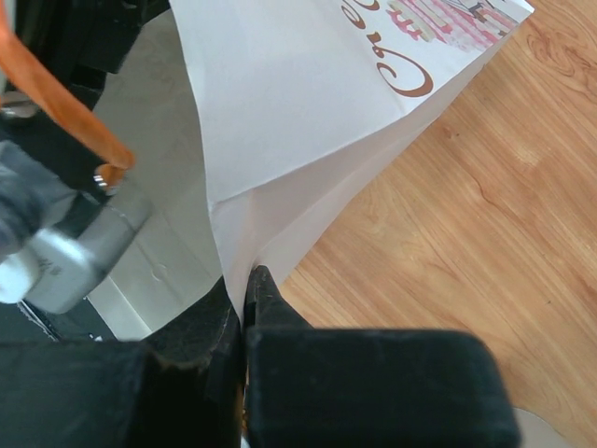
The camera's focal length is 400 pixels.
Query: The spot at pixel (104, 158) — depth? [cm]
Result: 7.6 cm
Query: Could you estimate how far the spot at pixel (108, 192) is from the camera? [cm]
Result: 8.0 cm
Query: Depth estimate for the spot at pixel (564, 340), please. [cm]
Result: 33.8 cm
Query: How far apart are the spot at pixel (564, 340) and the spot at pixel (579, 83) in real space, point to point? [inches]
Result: 8.1 in
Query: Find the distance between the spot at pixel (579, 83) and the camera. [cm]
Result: 33.2 cm
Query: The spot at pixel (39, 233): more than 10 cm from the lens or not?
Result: no
